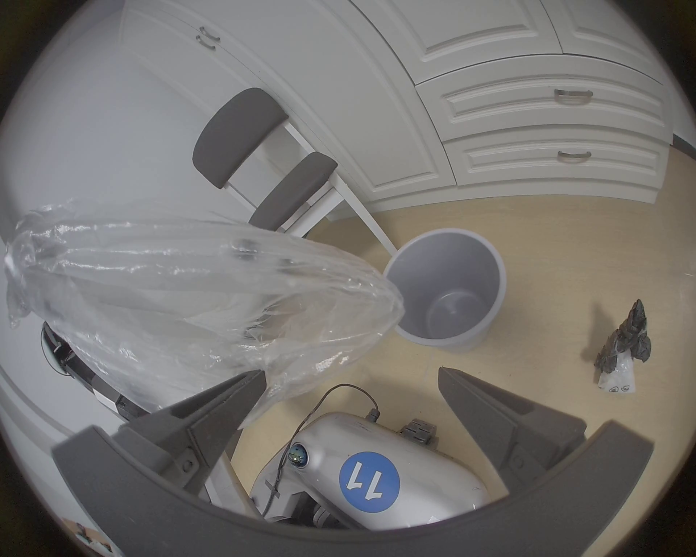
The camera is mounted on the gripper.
### What's the depth of the spot at <418, 293> in this frame?
0.465 meters

### Tell me the distance from the viewpoint to the spot at <438, 351>.
0.456 meters

### How much is the distance from the spot at <432, 145> to the spot at <471, 333>?
0.563 meters

### Give the range difference of the spot at <216, 195> relative to the spot at <432, 145>.
0.382 meters

### I want the depth gap: how far behind the spot at <471, 333> is the spot at <467, 136>?
0.169 meters

### What depth would a depth sensor at the camera report for the spot at <500, 321>?
0.388 meters

